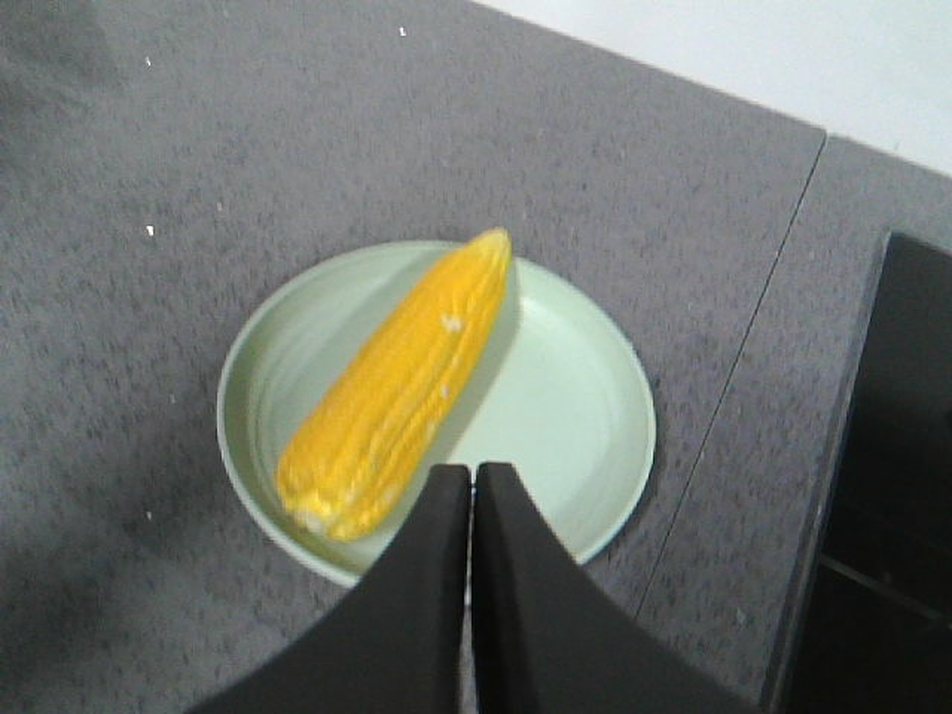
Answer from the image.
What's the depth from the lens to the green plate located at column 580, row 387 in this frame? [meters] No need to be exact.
0.37 meters.
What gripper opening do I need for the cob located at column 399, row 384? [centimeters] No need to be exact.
5 centimeters.
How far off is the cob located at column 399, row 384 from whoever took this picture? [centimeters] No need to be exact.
31 centimeters.
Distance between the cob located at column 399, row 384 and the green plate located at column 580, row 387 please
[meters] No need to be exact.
0.10 meters.
